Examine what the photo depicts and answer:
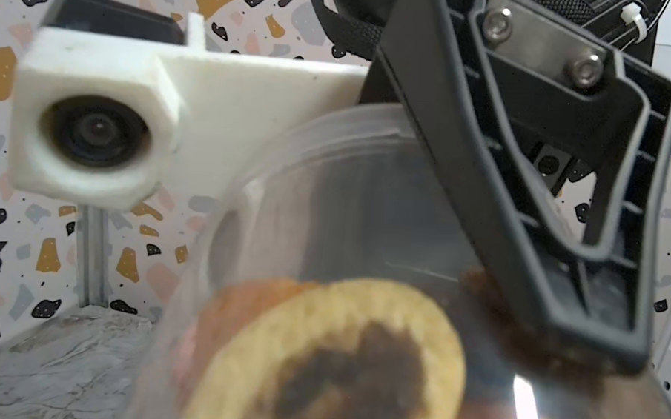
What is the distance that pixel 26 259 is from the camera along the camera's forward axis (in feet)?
2.584

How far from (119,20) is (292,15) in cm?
62.4

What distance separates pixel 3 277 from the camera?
76.1 cm

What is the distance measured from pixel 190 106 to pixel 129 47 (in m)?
0.018

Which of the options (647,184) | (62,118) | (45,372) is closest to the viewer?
(647,184)

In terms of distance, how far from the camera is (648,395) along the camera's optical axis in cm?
5.9

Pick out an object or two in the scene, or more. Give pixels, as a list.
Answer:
- small round cookies (325, 411)

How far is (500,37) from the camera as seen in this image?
95 mm

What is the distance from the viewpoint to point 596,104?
9.5 centimetres

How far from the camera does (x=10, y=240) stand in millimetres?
763

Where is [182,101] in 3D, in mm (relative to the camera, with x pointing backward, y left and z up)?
(-130, 36, 25)

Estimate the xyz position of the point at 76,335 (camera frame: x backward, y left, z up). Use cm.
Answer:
(-77.6, 34.1, -15.6)

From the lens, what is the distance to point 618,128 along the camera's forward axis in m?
0.095

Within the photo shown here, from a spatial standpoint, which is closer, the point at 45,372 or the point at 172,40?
the point at 172,40

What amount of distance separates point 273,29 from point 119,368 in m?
0.462

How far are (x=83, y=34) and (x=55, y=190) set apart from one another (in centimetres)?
3.6

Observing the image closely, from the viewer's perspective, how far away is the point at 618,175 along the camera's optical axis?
0.077 meters

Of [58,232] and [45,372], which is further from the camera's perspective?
[58,232]
